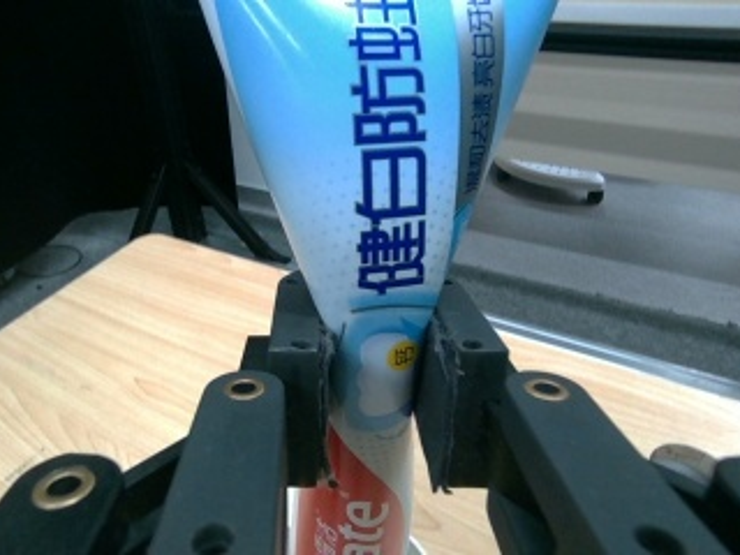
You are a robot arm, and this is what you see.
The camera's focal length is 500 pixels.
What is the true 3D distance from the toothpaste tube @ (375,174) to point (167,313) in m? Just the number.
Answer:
0.43
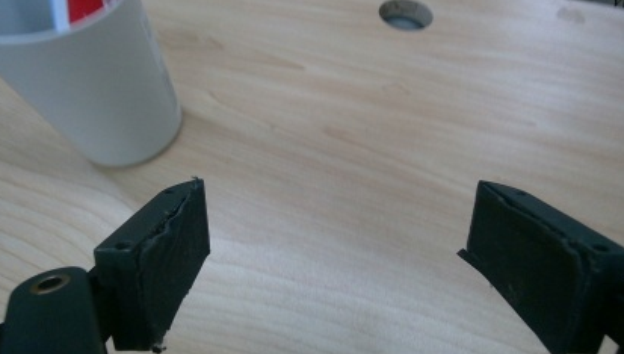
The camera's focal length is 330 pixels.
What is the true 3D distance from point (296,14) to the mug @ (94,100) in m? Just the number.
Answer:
0.20
